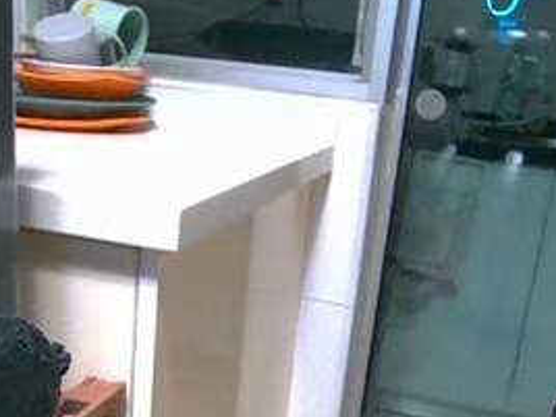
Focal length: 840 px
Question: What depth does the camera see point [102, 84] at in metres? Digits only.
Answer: 0.944

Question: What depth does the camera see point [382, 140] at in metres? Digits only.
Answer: 1.051

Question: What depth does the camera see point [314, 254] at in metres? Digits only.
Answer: 1.048

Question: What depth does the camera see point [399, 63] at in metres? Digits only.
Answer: 1.045

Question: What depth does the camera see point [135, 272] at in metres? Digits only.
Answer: 0.665

